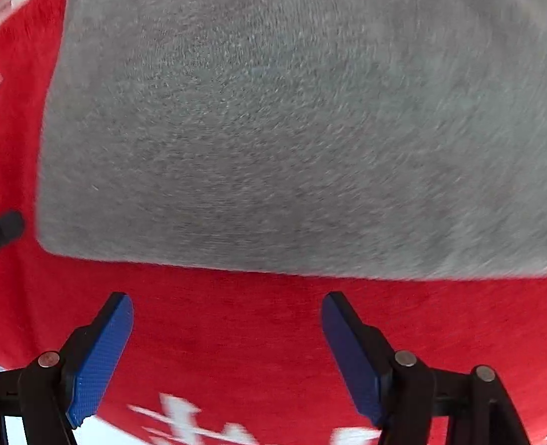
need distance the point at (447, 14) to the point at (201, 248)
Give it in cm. Just about 16.5 centimeters.
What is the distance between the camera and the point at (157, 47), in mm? It's 133 millimeters away.
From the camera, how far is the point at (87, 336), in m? Looks like 0.074 meters.
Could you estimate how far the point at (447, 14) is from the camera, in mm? Its depth is about 102 millimeters.
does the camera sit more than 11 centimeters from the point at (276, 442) yep
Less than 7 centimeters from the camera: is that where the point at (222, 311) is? nope
